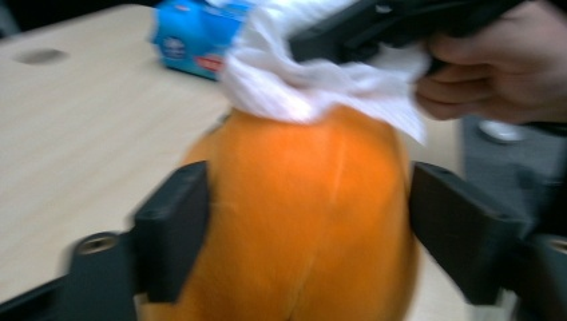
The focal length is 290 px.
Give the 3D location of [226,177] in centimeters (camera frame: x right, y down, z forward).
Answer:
(-1.6, 0.5, 8.4)

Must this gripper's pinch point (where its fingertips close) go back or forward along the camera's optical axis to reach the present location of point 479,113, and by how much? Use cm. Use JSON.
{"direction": "forward", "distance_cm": 7.8}

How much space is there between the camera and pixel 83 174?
23.3cm

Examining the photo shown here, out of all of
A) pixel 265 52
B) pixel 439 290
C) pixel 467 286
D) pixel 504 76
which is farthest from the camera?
pixel 439 290

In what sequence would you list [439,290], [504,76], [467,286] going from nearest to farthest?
[467,286] < [504,76] < [439,290]

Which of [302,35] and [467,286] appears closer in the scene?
[467,286]

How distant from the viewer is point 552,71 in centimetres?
14.8

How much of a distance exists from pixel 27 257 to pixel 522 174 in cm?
155.6

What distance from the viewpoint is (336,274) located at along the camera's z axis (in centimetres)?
7.6

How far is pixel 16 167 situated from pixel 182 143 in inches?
5.12

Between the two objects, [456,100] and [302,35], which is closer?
[302,35]

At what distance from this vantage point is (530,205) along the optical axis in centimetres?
108.6

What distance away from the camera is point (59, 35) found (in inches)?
17.07

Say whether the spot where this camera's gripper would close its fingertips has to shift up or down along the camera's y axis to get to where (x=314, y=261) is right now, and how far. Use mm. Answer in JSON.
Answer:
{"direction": "down", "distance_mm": 19}

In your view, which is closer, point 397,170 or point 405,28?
point 397,170

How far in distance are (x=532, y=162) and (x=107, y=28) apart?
1.62m

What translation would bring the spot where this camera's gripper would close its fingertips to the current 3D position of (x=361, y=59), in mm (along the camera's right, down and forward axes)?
(21, -47, 1)

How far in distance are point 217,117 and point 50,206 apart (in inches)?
6.22

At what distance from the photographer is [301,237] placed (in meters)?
0.08

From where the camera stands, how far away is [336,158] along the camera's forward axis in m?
0.10

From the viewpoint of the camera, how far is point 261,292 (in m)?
0.07

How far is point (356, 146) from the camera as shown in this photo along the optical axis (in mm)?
101

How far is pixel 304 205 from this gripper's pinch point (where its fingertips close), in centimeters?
3.3

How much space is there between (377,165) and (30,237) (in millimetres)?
227

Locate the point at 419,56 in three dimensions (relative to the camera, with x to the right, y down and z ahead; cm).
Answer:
(6.1, -4.7, 13.0)

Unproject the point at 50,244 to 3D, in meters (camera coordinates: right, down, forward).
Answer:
(-0.152, 0.054, 0.188)

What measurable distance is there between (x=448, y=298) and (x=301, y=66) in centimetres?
16.9
